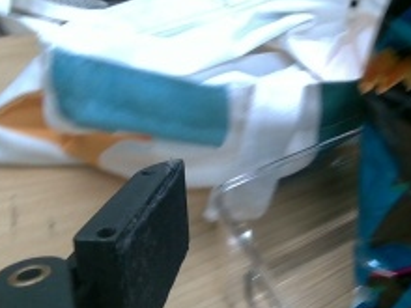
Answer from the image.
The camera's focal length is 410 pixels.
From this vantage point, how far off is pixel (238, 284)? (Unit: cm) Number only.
23.2
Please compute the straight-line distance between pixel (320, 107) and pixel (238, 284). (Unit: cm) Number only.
11.1
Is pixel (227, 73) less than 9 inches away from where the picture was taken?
No
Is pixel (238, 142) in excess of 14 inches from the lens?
No
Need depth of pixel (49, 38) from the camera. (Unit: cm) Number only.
30.4
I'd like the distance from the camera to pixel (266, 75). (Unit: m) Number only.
0.392
